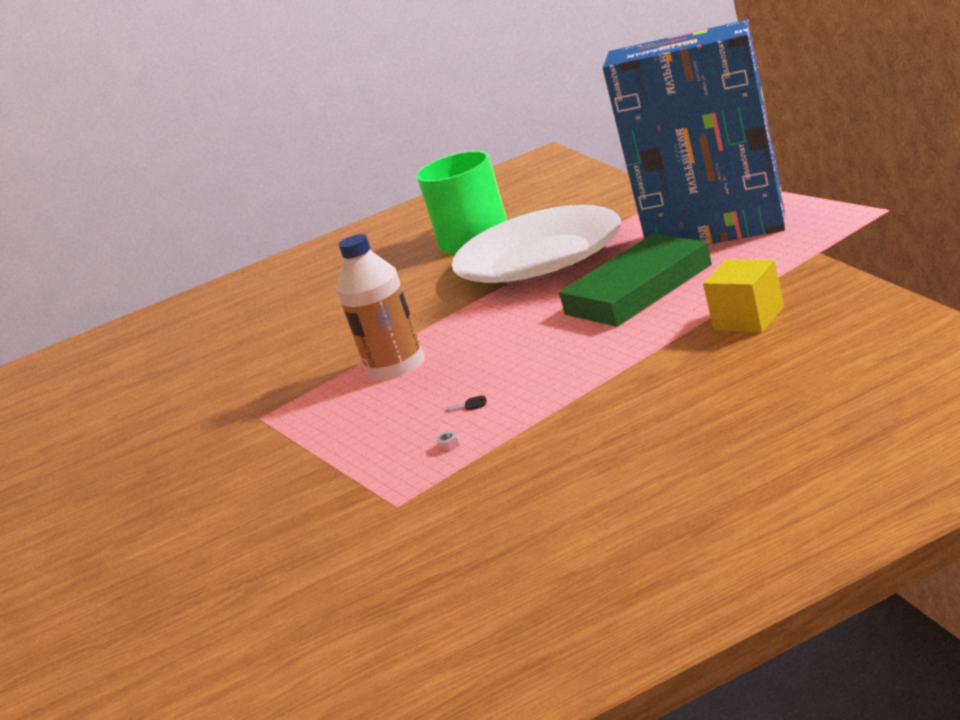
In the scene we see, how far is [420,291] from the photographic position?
157.5 cm

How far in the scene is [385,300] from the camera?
1.350m

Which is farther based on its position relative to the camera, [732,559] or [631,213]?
[631,213]

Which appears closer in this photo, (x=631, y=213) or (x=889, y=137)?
(x=631, y=213)

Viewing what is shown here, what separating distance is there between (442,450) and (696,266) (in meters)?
0.364

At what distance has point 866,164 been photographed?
1.842 m

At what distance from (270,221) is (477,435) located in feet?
9.937

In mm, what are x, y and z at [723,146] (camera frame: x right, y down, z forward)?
(255, -223, 1405)

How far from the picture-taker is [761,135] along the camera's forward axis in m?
1.391

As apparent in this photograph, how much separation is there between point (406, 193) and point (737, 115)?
2907mm

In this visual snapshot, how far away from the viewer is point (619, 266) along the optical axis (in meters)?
1.407

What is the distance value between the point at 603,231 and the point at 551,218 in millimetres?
97

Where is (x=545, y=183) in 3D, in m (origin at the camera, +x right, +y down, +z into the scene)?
(0.087, -0.235, 1.790)

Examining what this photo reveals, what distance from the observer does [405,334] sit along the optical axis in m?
1.374

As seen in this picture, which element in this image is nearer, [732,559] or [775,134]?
[732,559]

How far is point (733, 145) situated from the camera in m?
1.402

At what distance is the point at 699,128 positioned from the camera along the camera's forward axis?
4.594ft
